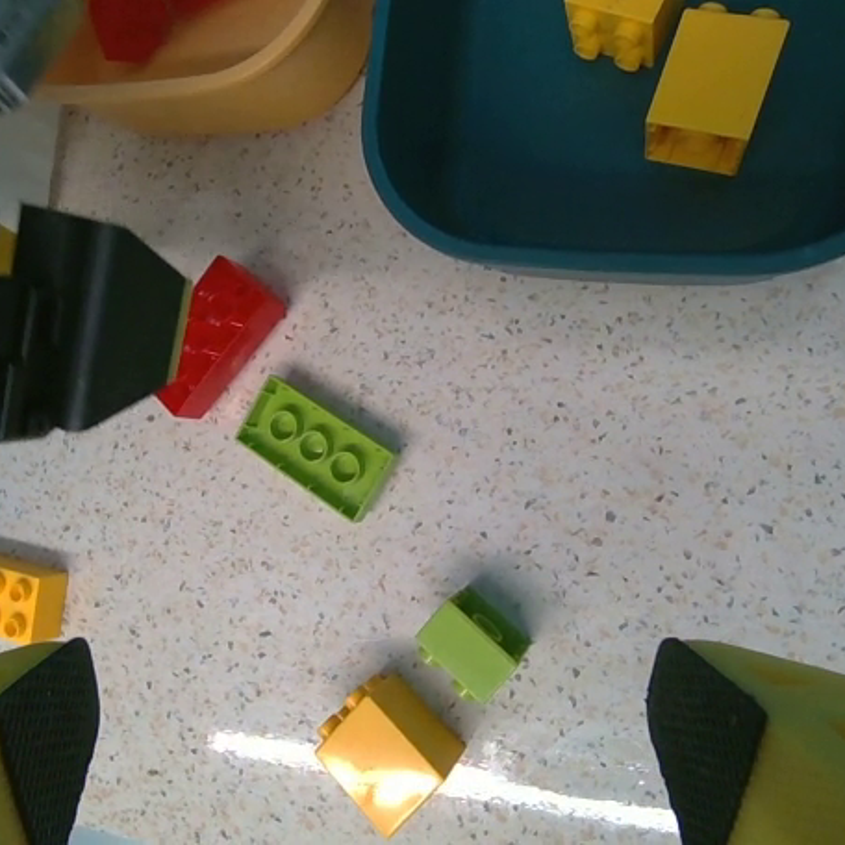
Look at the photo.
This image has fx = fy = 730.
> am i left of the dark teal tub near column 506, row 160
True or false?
true
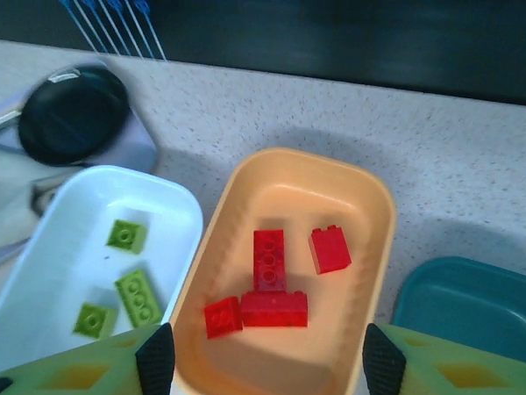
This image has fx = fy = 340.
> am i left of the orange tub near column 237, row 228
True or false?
false
